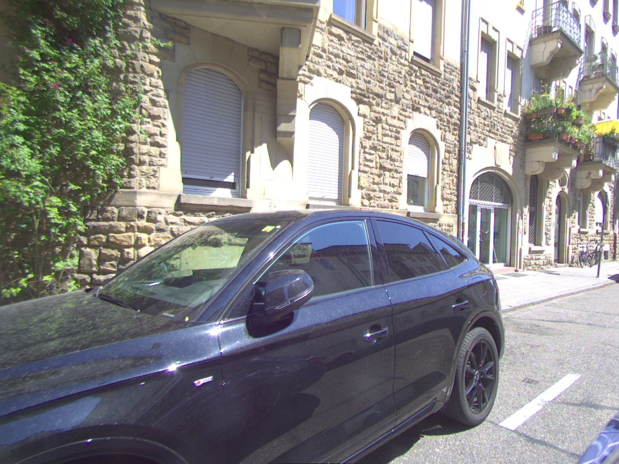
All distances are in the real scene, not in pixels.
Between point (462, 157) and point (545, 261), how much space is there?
23.3 ft

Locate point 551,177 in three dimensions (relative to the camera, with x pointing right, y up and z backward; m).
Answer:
(9.54, 2.08, -14.95)

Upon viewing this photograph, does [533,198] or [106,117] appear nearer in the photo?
[106,117]

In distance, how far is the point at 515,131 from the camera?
12.9 m

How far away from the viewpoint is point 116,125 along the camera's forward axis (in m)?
4.79

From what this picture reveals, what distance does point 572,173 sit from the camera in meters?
16.5

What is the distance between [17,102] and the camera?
4.38 meters

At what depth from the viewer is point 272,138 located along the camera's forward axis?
6.85m

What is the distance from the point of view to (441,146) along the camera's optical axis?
33.5 ft

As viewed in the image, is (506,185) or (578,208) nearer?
(506,185)

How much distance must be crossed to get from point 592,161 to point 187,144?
59.1 ft

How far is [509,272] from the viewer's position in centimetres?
1274

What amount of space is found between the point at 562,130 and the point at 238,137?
11.8 m

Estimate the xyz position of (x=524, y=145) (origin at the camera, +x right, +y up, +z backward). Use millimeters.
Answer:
(7628, 2952, -13500)

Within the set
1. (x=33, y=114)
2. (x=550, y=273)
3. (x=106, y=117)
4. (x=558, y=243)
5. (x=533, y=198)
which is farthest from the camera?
(x=558, y=243)

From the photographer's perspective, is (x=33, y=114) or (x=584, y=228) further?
(x=584, y=228)

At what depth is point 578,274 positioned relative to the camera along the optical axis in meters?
13.2

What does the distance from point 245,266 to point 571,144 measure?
14638 mm

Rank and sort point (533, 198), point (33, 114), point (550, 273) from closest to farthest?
point (33, 114)
point (550, 273)
point (533, 198)

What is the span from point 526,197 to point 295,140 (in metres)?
10.4

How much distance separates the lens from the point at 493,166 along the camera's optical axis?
1217cm

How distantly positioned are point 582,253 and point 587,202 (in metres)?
3.48

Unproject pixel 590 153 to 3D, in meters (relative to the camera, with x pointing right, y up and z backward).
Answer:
(12.56, 3.36, -16.88)
